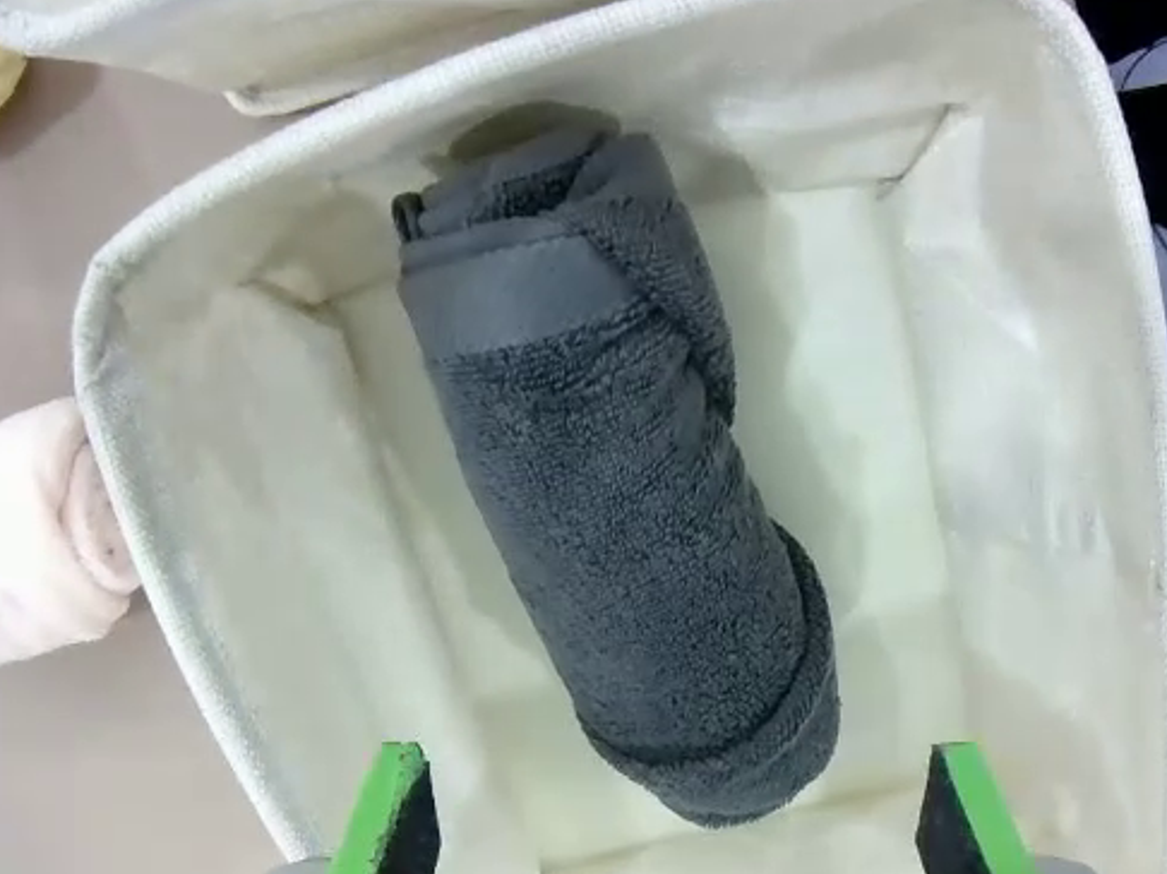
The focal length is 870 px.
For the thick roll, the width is 6.5 centimeters.
